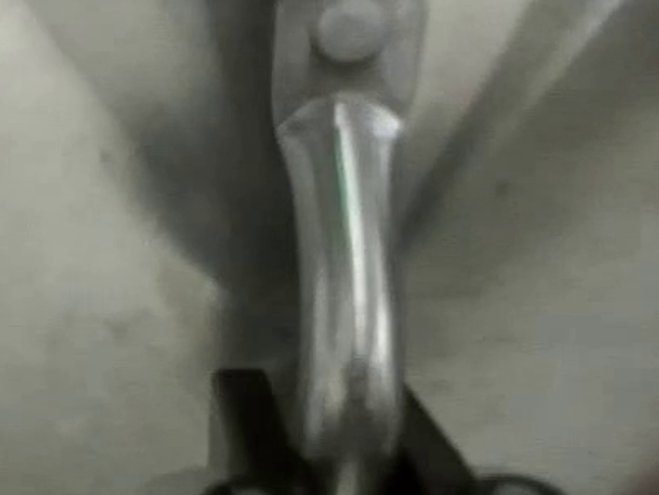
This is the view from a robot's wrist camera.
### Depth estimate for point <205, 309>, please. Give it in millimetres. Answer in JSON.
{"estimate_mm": 173}

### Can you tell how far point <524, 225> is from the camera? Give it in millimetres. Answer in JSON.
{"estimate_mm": 172}

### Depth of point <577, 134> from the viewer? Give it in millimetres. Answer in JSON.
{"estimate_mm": 169}

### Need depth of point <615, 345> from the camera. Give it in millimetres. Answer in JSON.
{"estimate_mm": 182}

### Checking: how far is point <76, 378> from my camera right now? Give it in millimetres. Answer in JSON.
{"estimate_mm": 178}

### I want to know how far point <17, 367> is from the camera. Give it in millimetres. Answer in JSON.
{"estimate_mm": 177}

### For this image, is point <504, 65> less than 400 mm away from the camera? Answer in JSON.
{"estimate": true}

